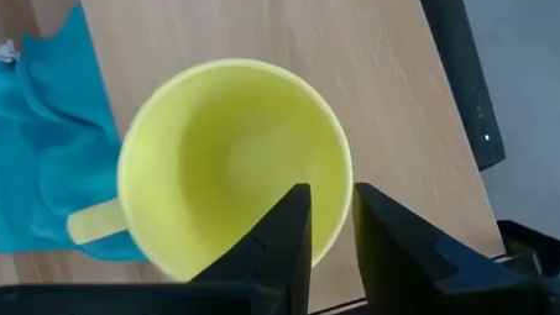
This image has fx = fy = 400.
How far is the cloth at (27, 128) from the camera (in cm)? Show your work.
True size: about 19.1 cm
Edge pixels: (22, 48), (35, 249)
Size in the image = sqrt((35 - 22)^2 + (249 - 48)^2) = 201 px
Depth = focal length * true size / size in the image = 400 * 19.1 / 201 = 38.0 cm
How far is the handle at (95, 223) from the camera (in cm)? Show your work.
True size: about 1.3 cm
Edge pixels: (89, 206), (101, 238)
Size in the image = sqrt((101 - 89)^2 + (238 - 206)^2) = 34 px
Depth = focal length * true size / size in the image = 400 * 1.3 / 34 = 15.3 cm
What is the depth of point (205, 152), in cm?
19.6
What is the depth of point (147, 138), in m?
0.153
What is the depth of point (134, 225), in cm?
14.3
